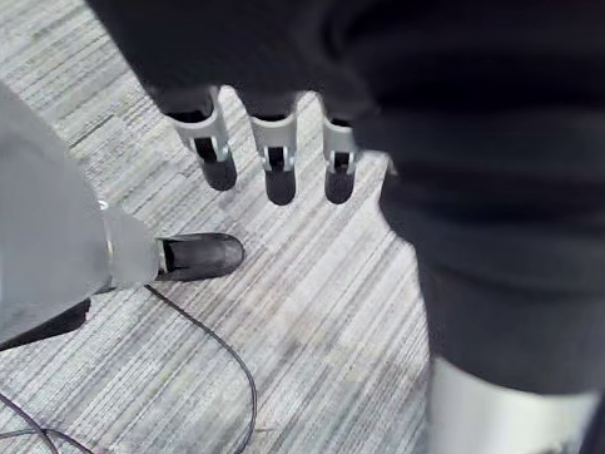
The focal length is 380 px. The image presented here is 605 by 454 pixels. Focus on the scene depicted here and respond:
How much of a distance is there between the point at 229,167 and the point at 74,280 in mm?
96

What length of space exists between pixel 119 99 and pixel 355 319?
491 mm

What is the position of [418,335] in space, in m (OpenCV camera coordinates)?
(0.203, 0.190, 0.631)

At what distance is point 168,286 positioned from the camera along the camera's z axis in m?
0.548

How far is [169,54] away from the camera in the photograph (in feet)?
0.234

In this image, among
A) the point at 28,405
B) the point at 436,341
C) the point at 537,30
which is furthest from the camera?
the point at 28,405

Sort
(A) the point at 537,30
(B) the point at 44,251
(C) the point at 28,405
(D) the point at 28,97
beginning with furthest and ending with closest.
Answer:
(D) the point at 28,97, (C) the point at 28,405, (B) the point at 44,251, (A) the point at 537,30

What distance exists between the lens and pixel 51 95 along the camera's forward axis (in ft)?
1.878

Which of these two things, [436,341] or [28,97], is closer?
[436,341]

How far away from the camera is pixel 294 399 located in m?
0.552

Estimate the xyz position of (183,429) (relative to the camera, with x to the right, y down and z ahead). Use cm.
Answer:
(-16.3, 27.8, 51.1)

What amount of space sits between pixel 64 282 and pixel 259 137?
11.8cm

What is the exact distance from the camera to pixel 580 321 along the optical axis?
59 mm

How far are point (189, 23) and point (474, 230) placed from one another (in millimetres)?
53

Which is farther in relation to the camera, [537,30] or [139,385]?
[139,385]

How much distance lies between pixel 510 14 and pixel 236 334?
1.838 ft

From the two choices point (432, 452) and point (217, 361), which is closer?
point (432, 452)

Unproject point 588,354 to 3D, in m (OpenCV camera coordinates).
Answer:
(0.058, 0.026, 0.070)

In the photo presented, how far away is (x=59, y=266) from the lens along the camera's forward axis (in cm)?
17.8

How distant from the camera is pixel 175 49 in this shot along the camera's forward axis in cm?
7.0

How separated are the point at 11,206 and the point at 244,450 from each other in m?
0.496

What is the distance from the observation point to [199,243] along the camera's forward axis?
54.1cm

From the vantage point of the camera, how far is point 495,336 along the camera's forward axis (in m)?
0.074
